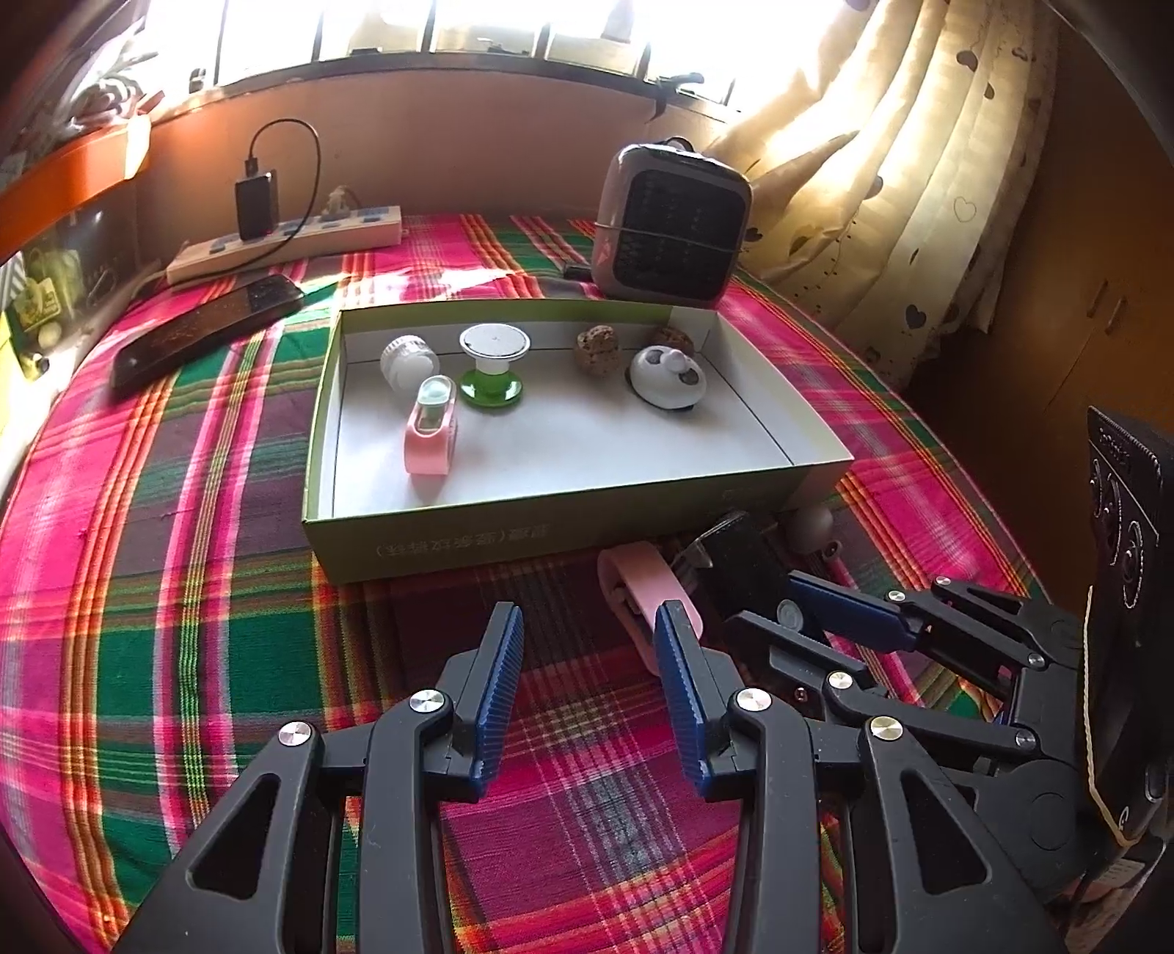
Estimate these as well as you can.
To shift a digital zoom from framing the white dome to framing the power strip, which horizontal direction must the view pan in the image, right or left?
Left
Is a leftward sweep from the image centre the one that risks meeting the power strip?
Yes
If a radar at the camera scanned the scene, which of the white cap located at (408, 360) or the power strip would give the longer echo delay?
The power strip
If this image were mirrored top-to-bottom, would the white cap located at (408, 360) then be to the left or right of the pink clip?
Left
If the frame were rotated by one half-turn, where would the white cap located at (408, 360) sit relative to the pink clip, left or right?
Right
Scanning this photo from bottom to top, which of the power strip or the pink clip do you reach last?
The power strip
